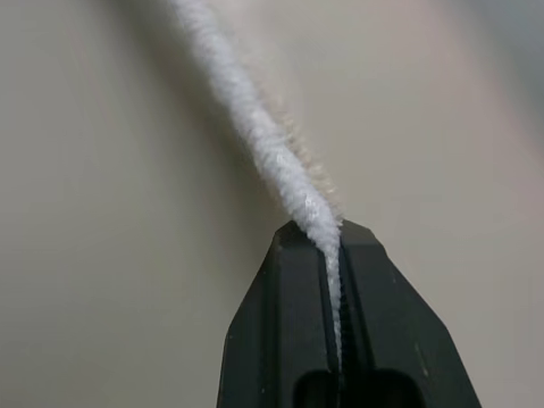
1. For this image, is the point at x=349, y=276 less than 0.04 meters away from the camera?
nope
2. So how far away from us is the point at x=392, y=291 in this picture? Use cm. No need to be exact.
7 centimeters
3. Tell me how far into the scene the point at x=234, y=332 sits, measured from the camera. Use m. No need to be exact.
0.07 meters
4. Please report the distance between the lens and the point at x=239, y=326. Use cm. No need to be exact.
7 centimeters
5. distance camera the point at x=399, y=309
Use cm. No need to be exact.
7 centimeters
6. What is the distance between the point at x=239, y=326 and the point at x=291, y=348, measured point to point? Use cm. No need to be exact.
1 centimeter
